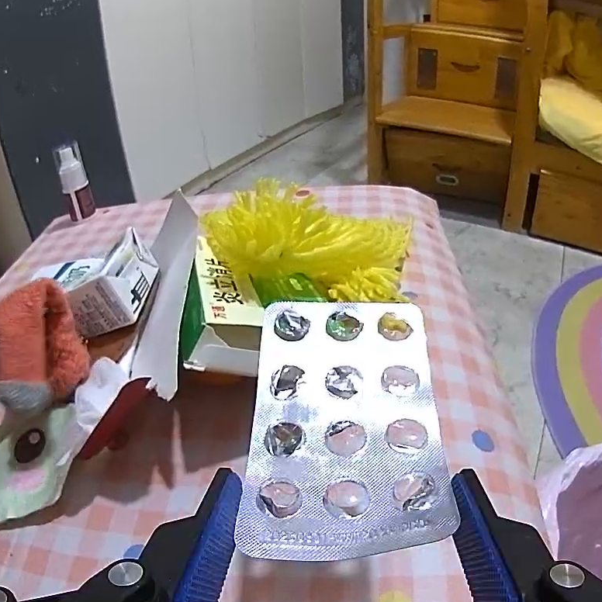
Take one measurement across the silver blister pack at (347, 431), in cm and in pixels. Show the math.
Physical size: about 5.5 cm
Edge pixels: (252, 430), (439, 433)
Apparent size = sqrt((439 - 252)^2 + (433 - 430)^2) = 187 px
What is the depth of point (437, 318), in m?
0.325
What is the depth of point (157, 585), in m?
0.073
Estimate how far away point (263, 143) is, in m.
1.827
